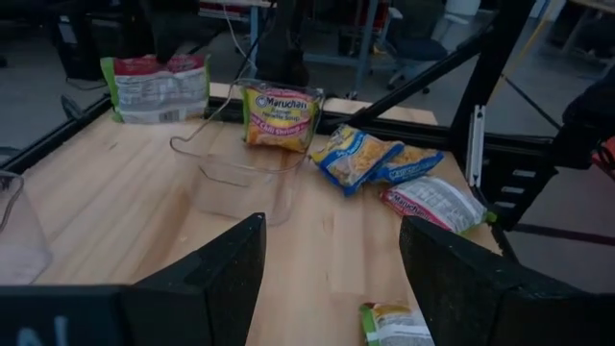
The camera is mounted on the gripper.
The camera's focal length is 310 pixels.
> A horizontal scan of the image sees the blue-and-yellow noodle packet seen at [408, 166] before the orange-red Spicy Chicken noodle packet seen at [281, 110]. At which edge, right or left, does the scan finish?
left
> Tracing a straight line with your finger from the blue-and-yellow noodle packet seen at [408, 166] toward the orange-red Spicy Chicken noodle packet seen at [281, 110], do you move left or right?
left
